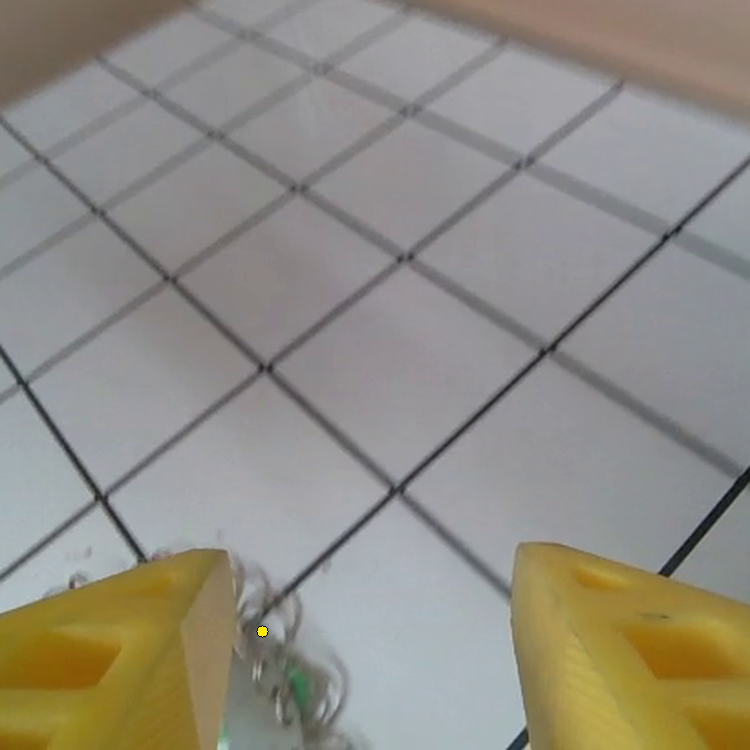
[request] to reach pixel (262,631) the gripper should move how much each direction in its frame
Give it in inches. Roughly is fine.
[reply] 2 inches to the left; 7 inches down; 5 inches forward.
